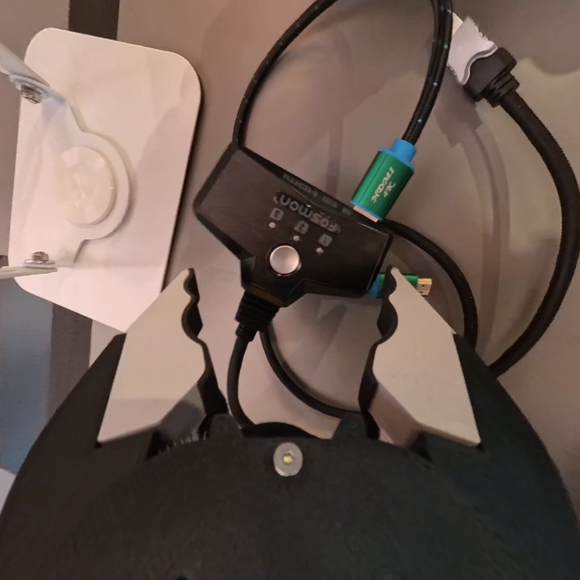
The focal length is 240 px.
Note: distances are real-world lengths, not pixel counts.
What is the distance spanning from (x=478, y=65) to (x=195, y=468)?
0.728 ft

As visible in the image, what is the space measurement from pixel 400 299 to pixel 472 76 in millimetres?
144

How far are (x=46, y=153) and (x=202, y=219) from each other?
0.703 ft

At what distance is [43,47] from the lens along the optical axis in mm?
201

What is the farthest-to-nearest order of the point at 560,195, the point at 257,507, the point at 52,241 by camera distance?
the point at 52,241 > the point at 560,195 > the point at 257,507

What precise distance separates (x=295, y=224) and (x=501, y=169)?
0.144 m

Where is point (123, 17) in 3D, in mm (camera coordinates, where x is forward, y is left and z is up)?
(188, 128, 211)

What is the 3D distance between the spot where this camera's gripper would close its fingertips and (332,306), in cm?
5.5

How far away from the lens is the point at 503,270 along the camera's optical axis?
0.160 m

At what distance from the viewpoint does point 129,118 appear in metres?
0.194

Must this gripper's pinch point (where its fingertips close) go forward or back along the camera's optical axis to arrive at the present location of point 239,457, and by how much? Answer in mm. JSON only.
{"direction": "back", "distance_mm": 102}

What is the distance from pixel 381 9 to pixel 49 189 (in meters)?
0.294

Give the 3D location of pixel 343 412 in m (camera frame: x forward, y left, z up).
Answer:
(0.188, -0.041, -0.094)

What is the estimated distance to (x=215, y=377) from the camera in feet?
0.229

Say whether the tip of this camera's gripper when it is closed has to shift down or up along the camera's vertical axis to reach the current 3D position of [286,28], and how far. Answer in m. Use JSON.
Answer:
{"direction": "up", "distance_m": 0.163}

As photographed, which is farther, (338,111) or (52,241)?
(52,241)

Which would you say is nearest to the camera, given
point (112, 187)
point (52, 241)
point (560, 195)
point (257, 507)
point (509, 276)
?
point (257, 507)

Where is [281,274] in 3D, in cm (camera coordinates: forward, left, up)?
(11.9, 0.4, 0.7)

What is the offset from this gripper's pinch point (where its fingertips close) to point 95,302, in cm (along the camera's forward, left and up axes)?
(7.3, 18.0, -2.7)

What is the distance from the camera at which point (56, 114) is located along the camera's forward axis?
0.201m

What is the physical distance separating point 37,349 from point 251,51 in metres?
0.340

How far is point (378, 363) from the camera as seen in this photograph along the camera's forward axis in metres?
0.074

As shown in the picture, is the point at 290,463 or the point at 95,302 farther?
the point at 95,302

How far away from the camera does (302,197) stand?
4.33 inches

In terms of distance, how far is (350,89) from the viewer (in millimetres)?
164

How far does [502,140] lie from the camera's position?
15.1 centimetres

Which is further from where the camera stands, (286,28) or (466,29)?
(286,28)
